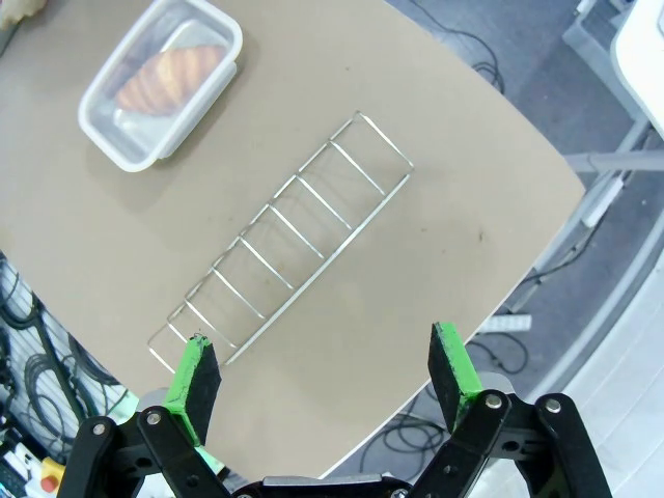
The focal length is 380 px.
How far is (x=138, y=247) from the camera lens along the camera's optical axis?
433 millimetres

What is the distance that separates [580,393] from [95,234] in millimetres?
1769

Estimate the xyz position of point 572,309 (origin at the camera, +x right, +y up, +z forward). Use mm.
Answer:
(982, -226, 1348)

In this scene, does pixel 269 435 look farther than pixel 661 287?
No

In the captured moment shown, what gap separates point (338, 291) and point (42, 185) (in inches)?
18.38

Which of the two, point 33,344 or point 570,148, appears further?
point 570,148

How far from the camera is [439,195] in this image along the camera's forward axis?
1.320 ft

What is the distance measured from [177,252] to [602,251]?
1589mm

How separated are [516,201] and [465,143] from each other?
0.292ft

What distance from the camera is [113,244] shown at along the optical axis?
0.44m

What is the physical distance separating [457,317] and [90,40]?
25.18 inches

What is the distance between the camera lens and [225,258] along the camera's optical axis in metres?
0.43

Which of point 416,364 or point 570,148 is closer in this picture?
point 416,364

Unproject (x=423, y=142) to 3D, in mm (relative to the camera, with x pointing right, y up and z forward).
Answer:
(97, 125, 398)

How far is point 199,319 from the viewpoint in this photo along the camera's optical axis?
17.13 inches

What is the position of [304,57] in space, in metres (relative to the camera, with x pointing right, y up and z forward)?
(-0.037, 0.230, 0.396)

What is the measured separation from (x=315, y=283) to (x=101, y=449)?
346mm

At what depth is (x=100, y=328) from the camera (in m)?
0.45

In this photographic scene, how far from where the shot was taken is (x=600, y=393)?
1.23 metres

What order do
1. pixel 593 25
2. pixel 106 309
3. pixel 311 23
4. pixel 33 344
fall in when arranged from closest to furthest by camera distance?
pixel 311 23
pixel 106 309
pixel 33 344
pixel 593 25

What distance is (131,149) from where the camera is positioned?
16.35 inches

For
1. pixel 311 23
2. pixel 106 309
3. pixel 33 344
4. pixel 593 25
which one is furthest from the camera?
pixel 593 25

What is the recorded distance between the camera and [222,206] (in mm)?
420
